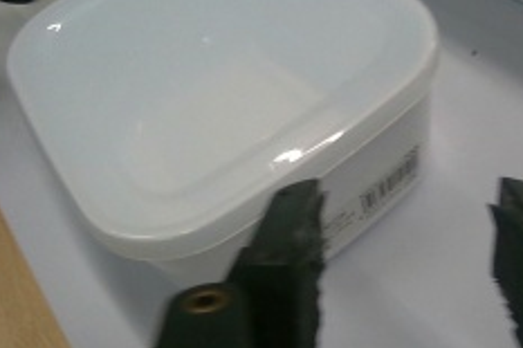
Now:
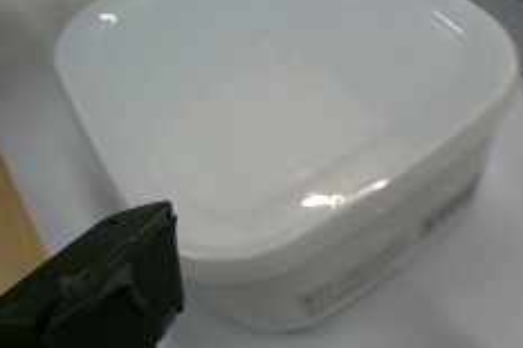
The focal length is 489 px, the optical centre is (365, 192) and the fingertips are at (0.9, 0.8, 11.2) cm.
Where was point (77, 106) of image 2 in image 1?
[29, 113]
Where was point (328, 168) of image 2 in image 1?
[269, 140]
